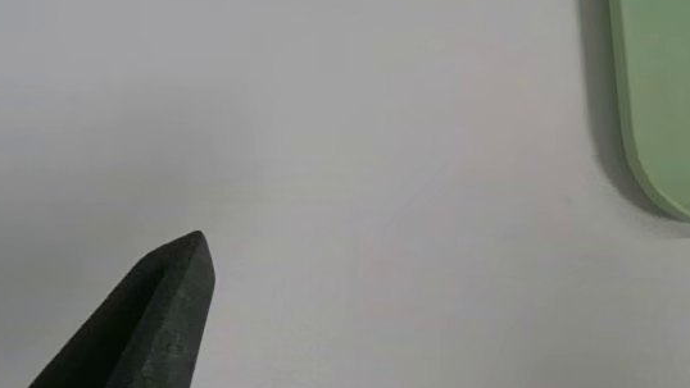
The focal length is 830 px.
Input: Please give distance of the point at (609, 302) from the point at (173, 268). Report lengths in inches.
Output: 8.0 in
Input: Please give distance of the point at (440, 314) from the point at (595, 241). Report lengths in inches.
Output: 2.4 in
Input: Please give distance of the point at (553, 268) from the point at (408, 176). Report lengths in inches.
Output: 2.3 in
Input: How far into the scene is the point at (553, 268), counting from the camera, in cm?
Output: 27.7 cm
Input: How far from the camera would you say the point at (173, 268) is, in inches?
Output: 4.5 in
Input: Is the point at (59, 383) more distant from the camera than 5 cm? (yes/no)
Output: yes
